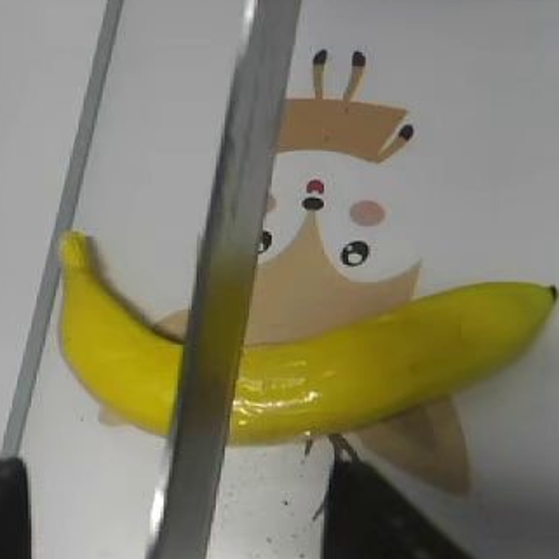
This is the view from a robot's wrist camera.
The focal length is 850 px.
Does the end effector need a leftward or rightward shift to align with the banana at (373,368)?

right

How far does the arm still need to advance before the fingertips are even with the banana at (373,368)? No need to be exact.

around 158 millimeters

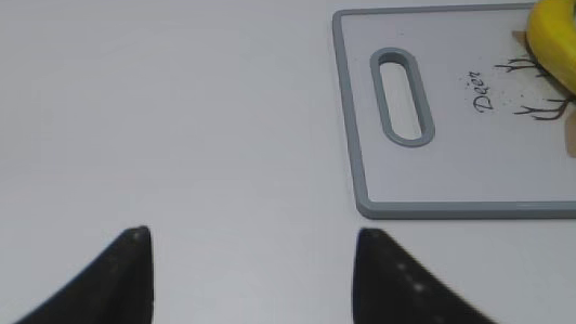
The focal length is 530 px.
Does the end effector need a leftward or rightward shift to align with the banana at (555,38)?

right

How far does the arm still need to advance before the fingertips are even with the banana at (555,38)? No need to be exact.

around 327 millimeters

